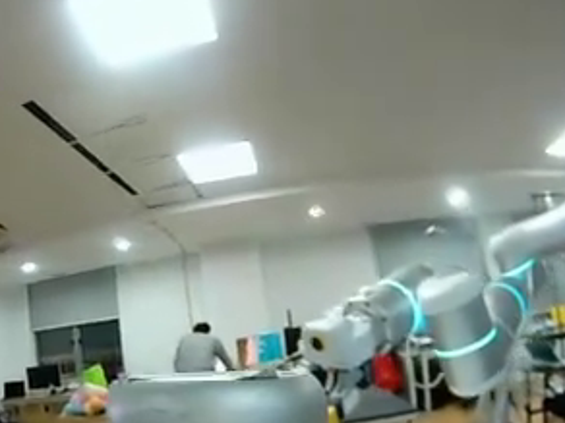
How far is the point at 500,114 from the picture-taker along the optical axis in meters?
3.11

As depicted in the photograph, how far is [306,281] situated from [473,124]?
9.724ft

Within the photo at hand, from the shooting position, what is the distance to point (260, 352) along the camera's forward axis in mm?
4625

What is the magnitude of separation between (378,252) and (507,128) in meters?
2.60

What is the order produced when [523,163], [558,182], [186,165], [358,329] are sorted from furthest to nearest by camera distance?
1. [558,182]
2. [523,163]
3. [186,165]
4. [358,329]

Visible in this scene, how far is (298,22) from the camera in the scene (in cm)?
207.2

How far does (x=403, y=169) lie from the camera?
4060 millimetres

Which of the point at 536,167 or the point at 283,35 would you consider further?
the point at 536,167

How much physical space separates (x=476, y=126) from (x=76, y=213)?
3.76 metres

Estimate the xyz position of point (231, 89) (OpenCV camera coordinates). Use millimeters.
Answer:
(-302, -794, 2543)

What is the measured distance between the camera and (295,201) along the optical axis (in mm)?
4365

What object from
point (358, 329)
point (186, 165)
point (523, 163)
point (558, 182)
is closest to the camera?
point (358, 329)

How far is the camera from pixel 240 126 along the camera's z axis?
2.98 m

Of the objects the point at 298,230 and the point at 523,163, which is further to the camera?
the point at 298,230

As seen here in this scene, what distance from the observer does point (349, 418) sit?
1.43 meters

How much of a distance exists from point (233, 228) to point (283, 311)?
1259mm

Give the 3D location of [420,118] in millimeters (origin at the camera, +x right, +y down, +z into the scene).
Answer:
(1117, -801, 3167)

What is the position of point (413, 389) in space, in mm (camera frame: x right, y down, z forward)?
(1600, 1997, 4337)

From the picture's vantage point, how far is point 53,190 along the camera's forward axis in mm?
3112

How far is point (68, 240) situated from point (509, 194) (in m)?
5.43

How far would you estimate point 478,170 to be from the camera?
4181mm

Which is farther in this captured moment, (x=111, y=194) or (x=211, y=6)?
(x=111, y=194)

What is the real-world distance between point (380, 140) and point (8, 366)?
5.52 metres
